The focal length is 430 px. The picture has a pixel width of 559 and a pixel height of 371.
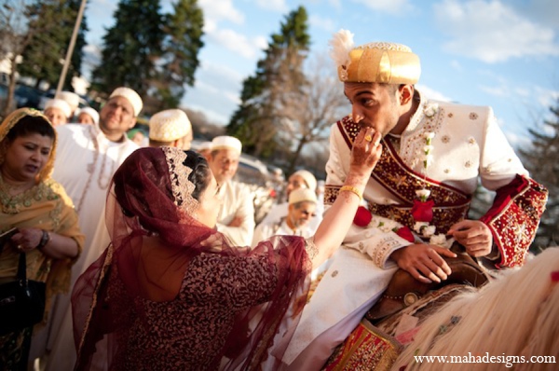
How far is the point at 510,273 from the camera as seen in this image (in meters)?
1.53

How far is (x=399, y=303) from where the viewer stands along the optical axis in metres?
2.15

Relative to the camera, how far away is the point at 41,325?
10.4 ft

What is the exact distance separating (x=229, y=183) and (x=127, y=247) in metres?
3.05

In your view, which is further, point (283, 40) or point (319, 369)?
point (283, 40)

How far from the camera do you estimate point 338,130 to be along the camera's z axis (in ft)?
8.37

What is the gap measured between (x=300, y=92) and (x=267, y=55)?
739cm

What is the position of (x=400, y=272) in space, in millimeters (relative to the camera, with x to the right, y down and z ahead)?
(609, 439, 2168)

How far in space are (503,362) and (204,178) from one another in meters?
1.38

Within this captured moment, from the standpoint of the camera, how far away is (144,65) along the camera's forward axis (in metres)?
36.5

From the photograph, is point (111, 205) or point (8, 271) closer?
point (111, 205)

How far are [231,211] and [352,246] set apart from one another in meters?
2.58

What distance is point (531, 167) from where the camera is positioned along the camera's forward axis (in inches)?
724

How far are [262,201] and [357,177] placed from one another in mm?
6496

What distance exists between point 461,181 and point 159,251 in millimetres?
1604

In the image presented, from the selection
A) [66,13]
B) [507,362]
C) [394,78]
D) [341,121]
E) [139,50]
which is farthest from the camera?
[139,50]

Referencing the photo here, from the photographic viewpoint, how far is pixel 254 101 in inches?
1583

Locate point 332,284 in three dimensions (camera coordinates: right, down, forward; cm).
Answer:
(28, 53, 231)

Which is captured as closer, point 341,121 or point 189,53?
point 341,121

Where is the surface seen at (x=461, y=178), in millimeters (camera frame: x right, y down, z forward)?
(978, -38, 2309)

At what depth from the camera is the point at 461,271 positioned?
2.05 meters

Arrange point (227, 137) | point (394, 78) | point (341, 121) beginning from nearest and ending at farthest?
point (394, 78) → point (341, 121) → point (227, 137)

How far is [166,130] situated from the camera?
4164 millimetres
